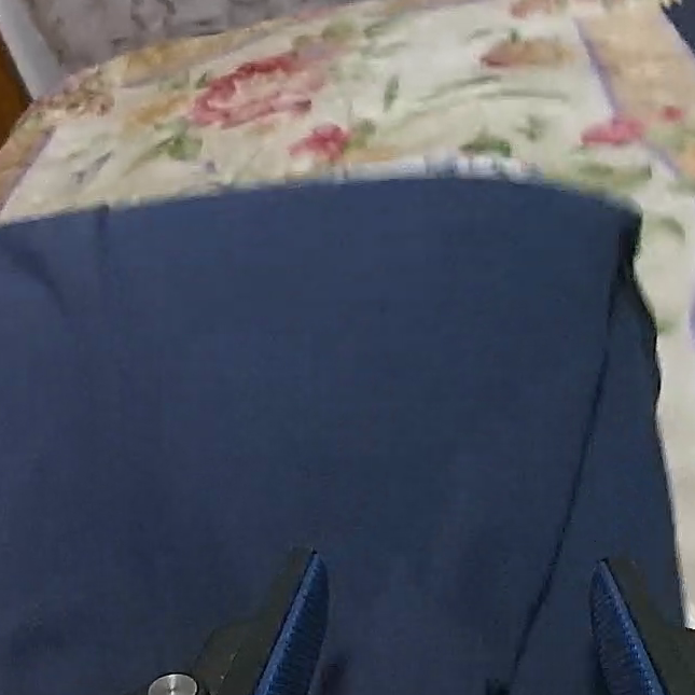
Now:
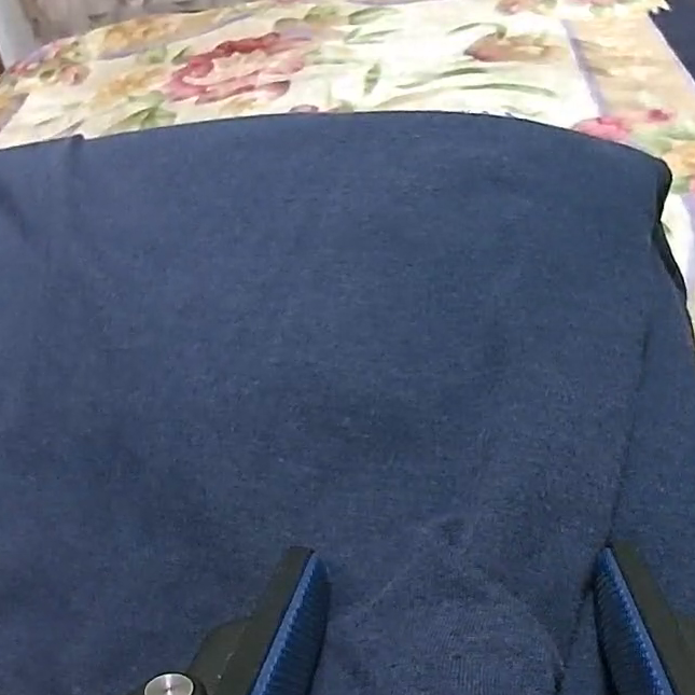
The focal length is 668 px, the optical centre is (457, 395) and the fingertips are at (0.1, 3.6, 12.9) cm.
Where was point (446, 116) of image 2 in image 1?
[425, 181]
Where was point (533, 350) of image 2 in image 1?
[500, 396]
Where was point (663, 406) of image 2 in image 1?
[611, 443]
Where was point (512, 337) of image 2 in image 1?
[482, 383]
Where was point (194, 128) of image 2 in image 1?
[202, 200]
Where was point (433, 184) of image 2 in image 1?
[415, 244]
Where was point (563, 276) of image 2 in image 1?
[528, 326]
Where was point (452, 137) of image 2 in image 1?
[430, 199]
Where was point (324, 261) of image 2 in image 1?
[321, 316]
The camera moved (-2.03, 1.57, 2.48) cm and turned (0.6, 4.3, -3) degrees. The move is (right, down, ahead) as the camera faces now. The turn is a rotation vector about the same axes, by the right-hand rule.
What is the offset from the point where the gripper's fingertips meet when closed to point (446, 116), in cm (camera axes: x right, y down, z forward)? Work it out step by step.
Match in image 1: (425, 181)
Lens distortion: too large to triangulate
Depth: about 20.8 cm
Right of the camera: about -0.4 cm
Down from the camera: about -9.2 cm
From the fingertips = (right, down, depth) - fingertips = (-0.4, -9.2, 20.8) - (0.1, 3.6, 12.9) = (-0.5, -12.8, 7.9) cm
Between the fingers? no
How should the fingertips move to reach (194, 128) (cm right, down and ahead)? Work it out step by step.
Match in image 1: (202, 200)
Lens distortion: too large to triangulate
Depth: about 22.4 cm
Right of the camera: about -9.9 cm
Down from the camera: about -10.1 cm
From the fingertips = (right, down, depth) - fingertips = (-9.9, -10.1, 22.4) - (0.1, 3.6, 12.9) = (-10.0, -13.7, 9.5) cm
Between the fingers? no
